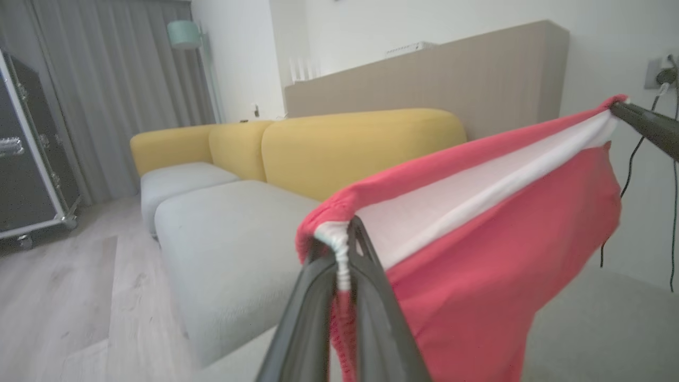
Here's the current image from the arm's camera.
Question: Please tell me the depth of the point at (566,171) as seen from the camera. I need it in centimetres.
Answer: The camera is 18.6cm from the point at (566,171).

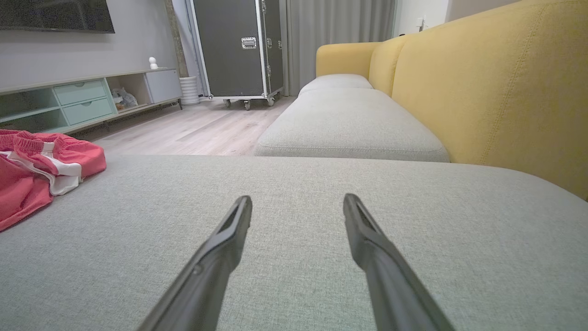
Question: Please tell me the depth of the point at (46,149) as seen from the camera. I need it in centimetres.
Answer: The camera is 35.8cm from the point at (46,149).

